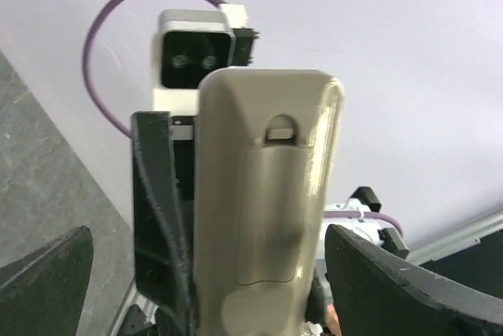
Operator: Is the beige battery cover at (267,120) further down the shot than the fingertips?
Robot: No.
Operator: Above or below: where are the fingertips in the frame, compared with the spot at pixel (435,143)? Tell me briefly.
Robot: In the frame, the fingertips are below the spot at pixel (435,143).
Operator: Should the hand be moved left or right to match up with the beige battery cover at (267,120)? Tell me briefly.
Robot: Going by the photo, right.
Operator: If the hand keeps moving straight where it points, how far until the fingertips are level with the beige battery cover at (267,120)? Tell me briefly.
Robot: 1.8 cm or so.
